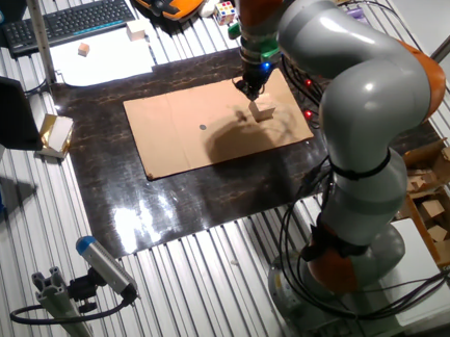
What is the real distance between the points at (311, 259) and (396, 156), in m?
0.281
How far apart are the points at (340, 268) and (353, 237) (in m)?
0.076
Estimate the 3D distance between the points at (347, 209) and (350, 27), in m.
0.338
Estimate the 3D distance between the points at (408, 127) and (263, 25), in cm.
42.8
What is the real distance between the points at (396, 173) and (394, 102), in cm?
15.8
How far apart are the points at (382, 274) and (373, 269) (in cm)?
2.9
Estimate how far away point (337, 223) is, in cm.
92.6
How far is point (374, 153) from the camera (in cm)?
78.9
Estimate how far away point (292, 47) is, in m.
0.900
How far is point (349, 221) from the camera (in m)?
0.904
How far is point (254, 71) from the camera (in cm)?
122.1
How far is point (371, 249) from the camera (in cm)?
92.5
